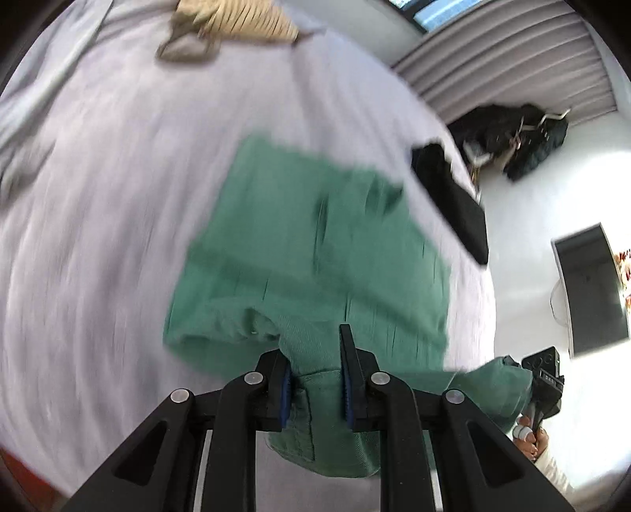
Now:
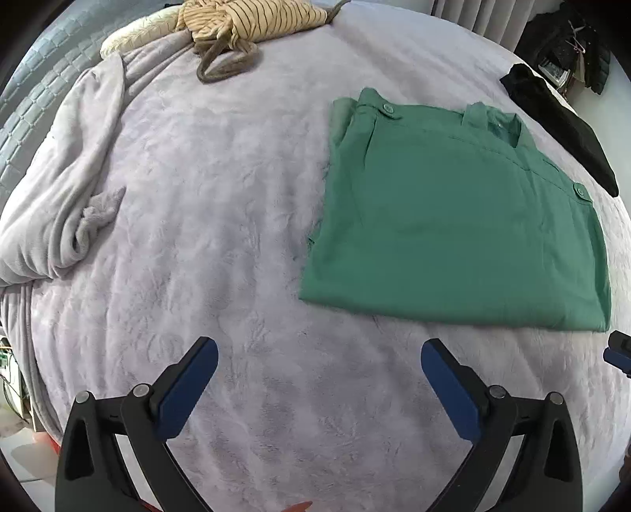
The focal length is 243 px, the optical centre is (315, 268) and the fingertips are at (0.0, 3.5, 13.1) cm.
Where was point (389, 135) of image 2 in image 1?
[274, 179]
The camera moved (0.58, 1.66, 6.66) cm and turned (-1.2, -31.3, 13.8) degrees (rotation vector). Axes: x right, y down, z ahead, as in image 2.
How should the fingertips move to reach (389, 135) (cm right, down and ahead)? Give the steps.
In image 1: (274, 179)
Lens distortion: too large to triangulate
Depth by eye ~ 24.2 cm
Right of the camera ~ 8.5 cm
Down from the camera ~ -15.4 cm
Offset = (right, down, depth) - fingertips = (8.5, -15.4, 24.2) - (0.0, 3.5, 13.1) = (8.5, -18.9, 11.1) cm
Between the fingers? no
